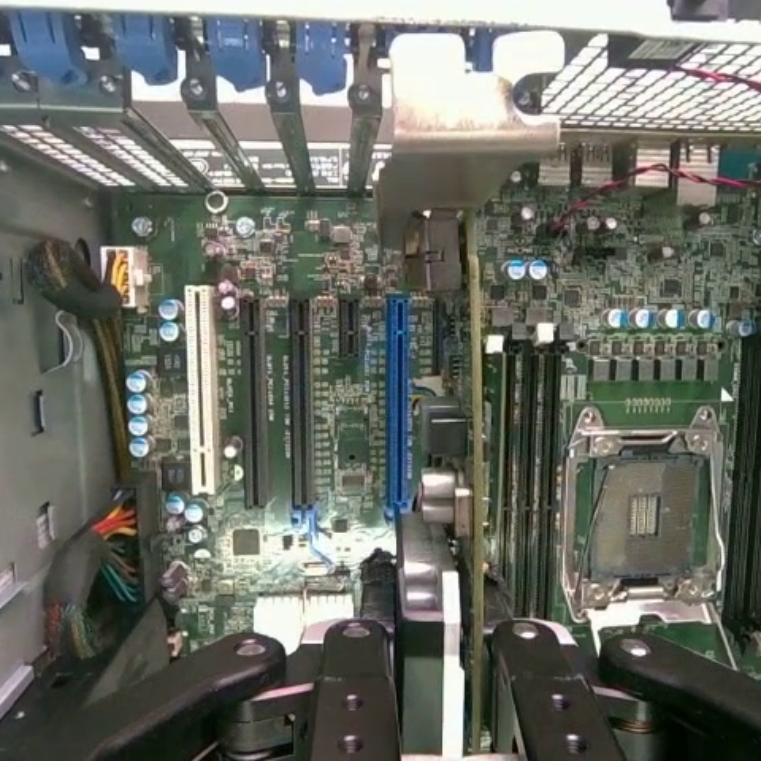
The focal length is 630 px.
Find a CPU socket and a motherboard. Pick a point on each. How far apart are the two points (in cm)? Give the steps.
CPU socket: pixel (642, 487), depth: about 28.7 cm
Motherboard: pixel (290, 355), depth: about 26.7 cm
Gap across the image: about 17.0 cm
Depth gap = 28.7 - 26.7 = 2.0 cm
Total distance = sqrt(gap across the image^2 + depth gap^2) = sqrt(17.0^2 + 2.0^2) = 17.1 cm
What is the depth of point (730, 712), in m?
0.083
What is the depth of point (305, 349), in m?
0.261
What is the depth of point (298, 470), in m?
0.266
